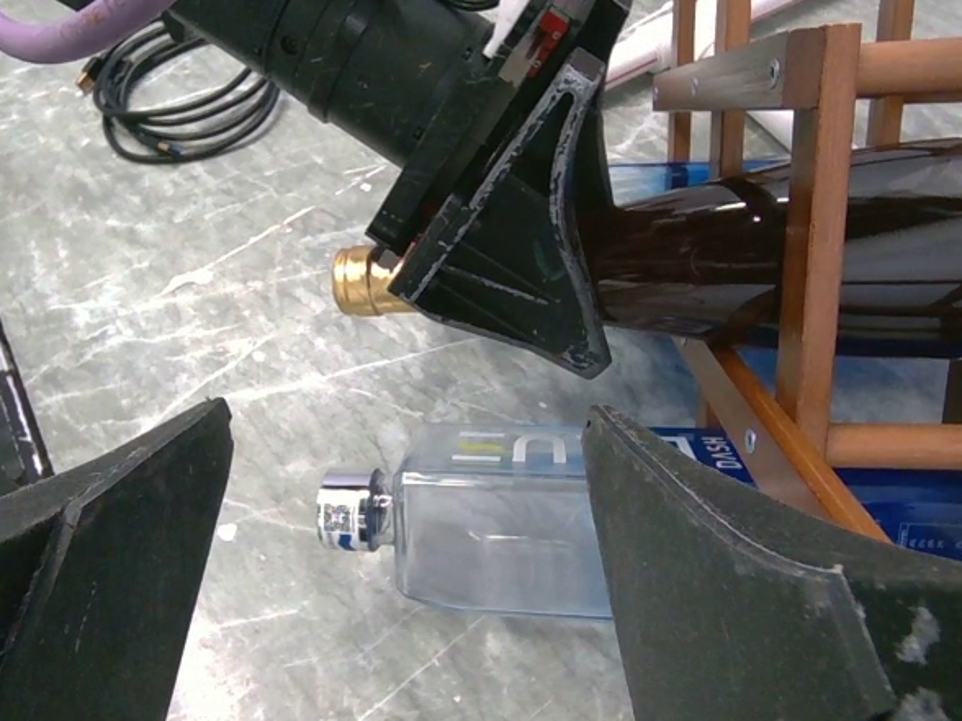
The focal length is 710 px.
Which side should I shove the wine rack at [805, 71] from, right or left, so it slides out of the frame across the closer side edge? Answer: Left
Suppose the image is mirrored across its vertical midline. Is the wine rack at [805, 71] then right or left of centre? Answer: Left
